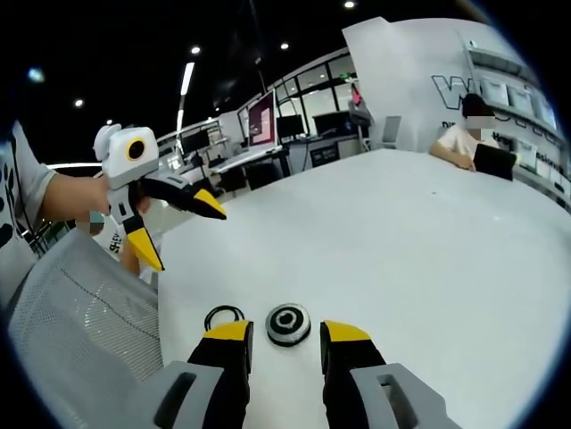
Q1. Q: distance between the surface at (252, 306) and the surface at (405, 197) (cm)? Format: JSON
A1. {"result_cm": 38.2}

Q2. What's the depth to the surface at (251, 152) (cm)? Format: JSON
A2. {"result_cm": 85.5}

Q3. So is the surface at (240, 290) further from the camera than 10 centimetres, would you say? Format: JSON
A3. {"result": true}

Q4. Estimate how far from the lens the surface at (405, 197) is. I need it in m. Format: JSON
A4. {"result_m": 0.365}

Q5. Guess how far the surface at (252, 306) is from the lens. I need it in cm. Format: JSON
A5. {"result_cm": 20.6}

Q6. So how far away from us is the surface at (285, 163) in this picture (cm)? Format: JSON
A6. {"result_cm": 83.0}

